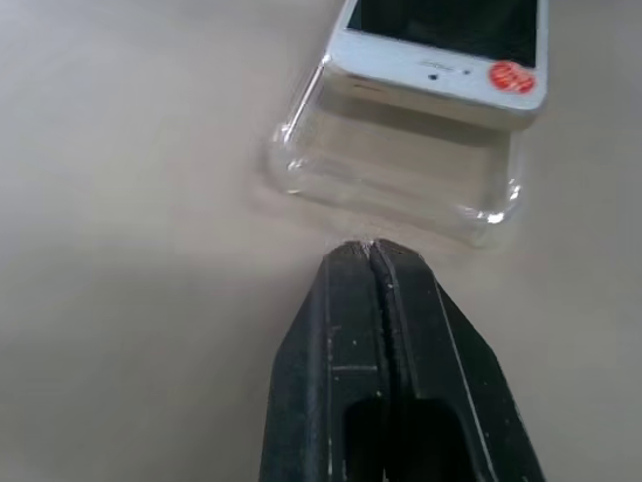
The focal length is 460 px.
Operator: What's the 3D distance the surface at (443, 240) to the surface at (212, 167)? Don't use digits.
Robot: six centimetres
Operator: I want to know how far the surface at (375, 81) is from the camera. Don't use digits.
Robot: eleven centimetres
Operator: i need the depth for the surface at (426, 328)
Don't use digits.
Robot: seven centimetres
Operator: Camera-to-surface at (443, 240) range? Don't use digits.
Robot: eleven centimetres
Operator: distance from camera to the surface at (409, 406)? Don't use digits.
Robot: six centimetres
